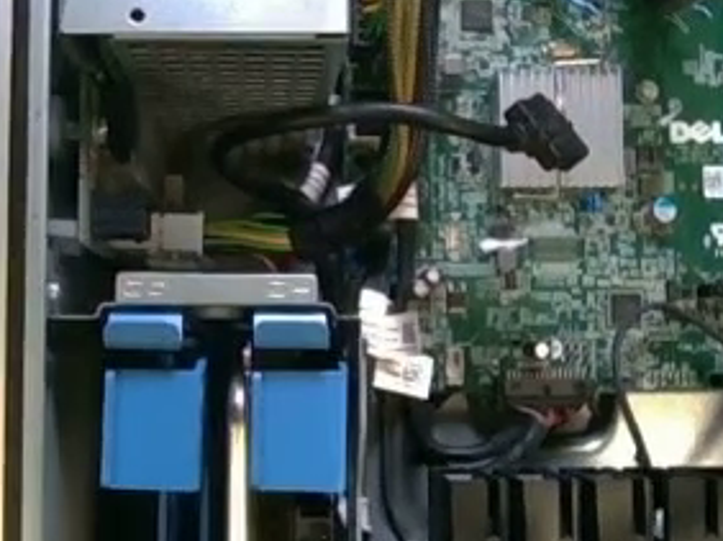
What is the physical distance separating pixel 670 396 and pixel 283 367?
0.703 ft

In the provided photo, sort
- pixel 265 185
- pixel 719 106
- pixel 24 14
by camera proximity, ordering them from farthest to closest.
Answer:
pixel 719 106 > pixel 265 185 > pixel 24 14

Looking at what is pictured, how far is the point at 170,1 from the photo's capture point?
216 millimetres

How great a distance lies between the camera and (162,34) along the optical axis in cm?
21.5

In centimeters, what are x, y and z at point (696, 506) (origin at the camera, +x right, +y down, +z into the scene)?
(9.4, 6.6, 29.3)

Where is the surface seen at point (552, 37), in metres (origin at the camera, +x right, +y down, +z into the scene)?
(0.069, -0.085, 0.377)

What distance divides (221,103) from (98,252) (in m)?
0.06

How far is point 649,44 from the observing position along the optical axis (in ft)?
1.25

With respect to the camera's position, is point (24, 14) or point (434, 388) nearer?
point (24, 14)

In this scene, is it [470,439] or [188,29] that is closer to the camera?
[188,29]

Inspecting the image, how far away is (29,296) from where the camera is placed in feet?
0.67

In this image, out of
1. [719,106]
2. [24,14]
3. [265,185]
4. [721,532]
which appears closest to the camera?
[24,14]

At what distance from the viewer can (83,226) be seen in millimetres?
231

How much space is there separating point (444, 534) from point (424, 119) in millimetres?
117

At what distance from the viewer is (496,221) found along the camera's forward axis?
0.37m

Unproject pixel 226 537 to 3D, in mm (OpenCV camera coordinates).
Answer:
(-31, 60, 226)

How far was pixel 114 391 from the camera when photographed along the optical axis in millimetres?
217

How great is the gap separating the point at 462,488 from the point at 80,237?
130mm

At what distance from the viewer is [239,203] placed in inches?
14.00

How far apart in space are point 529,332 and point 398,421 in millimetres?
57

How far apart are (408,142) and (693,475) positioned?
0.412 ft

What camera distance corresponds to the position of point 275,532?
0.738ft
